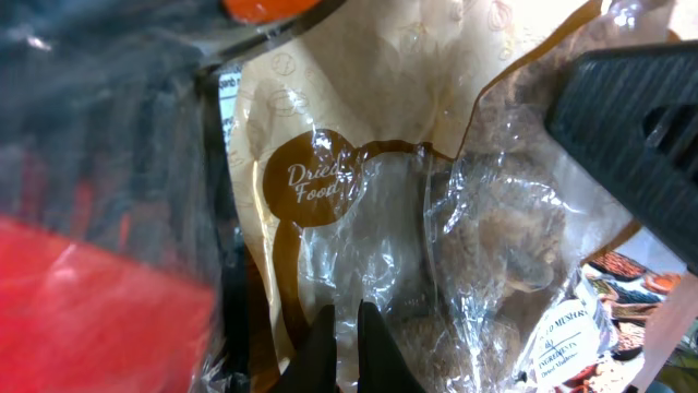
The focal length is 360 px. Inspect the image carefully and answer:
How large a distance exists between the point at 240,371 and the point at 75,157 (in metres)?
0.059

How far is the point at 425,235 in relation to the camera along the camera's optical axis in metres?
0.098

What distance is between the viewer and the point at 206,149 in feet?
0.237

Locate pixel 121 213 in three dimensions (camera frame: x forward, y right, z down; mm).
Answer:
(65, -42, 3)

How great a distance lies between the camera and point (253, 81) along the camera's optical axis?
7.2 centimetres

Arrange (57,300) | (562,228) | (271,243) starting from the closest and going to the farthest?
(57,300) < (271,243) < (562,228)

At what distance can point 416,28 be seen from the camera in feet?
0.288

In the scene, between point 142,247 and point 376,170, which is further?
point 376,170

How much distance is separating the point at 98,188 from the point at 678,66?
10.5 cm

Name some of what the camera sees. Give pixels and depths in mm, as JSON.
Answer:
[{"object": "bag", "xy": [360, 218], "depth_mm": 91}]

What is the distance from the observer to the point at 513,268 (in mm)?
105

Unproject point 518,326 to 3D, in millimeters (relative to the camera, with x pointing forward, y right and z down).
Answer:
(109, 52, 40)

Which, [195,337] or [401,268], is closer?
[195,337]

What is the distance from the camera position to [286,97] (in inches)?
2.96

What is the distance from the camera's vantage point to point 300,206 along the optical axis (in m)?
0.083

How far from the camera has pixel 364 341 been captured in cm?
7.2

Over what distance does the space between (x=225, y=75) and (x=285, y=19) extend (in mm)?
18
